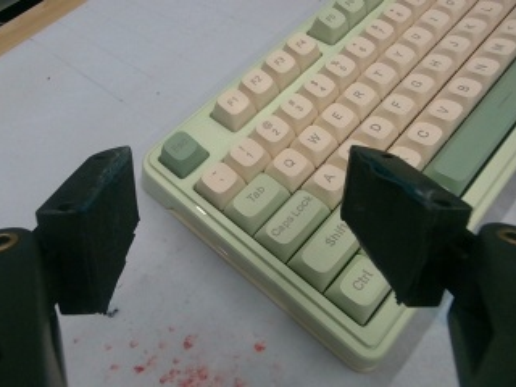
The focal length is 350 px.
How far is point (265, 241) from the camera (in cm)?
15.0
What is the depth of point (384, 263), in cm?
9.1
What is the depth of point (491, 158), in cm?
16.2
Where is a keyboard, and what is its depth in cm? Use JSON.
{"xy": [423, 79], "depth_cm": 17.9}
